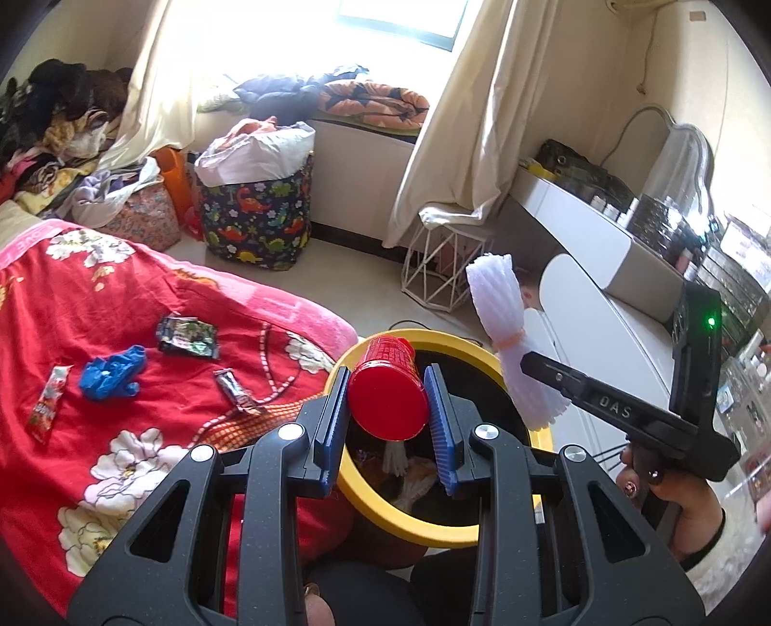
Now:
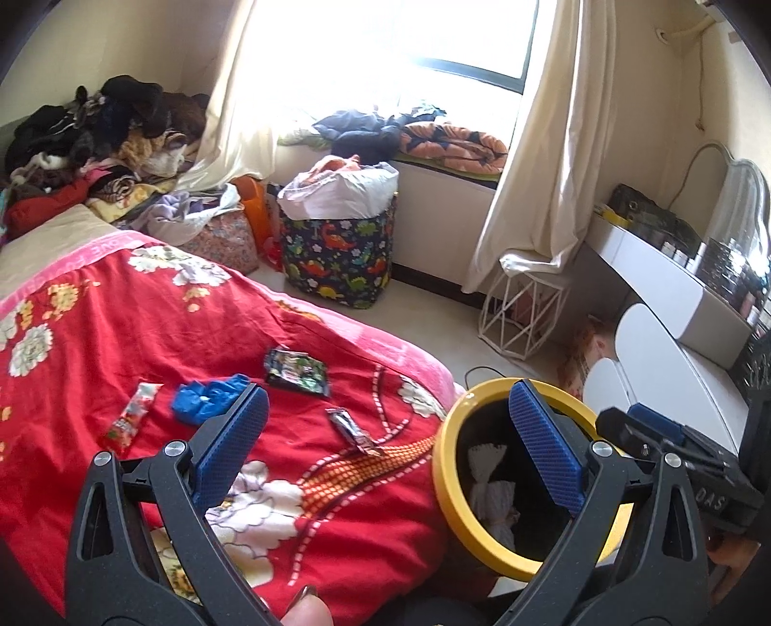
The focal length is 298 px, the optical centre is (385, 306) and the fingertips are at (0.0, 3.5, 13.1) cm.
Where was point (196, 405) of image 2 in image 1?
[97, 380]
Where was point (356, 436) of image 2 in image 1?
[237, 396]
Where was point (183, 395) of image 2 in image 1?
[88, 372]
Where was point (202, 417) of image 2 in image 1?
[102, 390]
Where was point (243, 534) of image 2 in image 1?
[141, 500]
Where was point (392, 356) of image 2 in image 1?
[283, 313]
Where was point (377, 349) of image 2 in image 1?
[268, 307]
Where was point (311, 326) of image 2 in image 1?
[201, 290]
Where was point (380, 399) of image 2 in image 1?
[267, 358]
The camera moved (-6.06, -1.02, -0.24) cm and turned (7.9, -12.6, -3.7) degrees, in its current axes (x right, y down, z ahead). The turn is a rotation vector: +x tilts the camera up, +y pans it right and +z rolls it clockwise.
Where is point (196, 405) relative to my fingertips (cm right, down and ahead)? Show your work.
In image 1: (97, 380)
Lens distortion: too large to triangulate
Depth ≈ 22.2 cm
Right of the camera ≈ -17.4 cm
Down from the camera ≈ 9.2 cm
From the fingertips = (right, down, depth) − fingertips = (-17.4, 9.2, 22.2) − (0.0, 3.5, 13.1) = (-17.4, 5.7, 9.1) cm
Is that point where the fingertips would close? no
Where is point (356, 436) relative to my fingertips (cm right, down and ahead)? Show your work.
In image 1: (237, 396)
Lens distortion: too large to triangulate
Depth ≈ 25.3 cm
Right of the camera ≈ -2.6 cm
Down from the camera ≈ 12.0 cm
From the fingertips = (right, down, depth) − fingertips = (-2.6, 12.0, 25.3) − (0.0, 3.5, 13.1) = (-2.6, 8.5, 12.2) cm
Is that point where the fingertips would close? no
